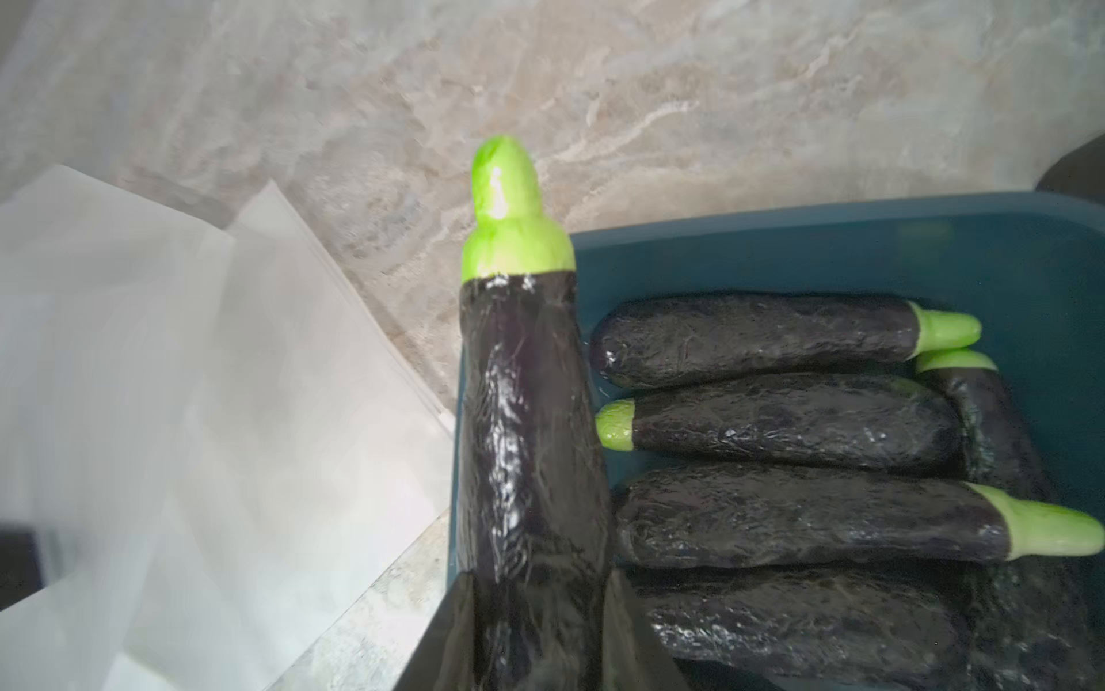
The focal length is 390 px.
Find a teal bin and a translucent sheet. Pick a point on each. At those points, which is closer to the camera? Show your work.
Teal bin: pixel (777, 253), depth ≈ 16.3 cm
Translucent sheet: pixel (113, 267), depth ≈ 31.0 cm
Comparison: 16.3 < 31.0
Closer to the camera: teal bin
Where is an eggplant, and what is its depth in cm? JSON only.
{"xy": [685, 339], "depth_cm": 18.0}
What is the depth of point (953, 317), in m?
0.168
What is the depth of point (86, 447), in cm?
27.7
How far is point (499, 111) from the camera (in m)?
0.271
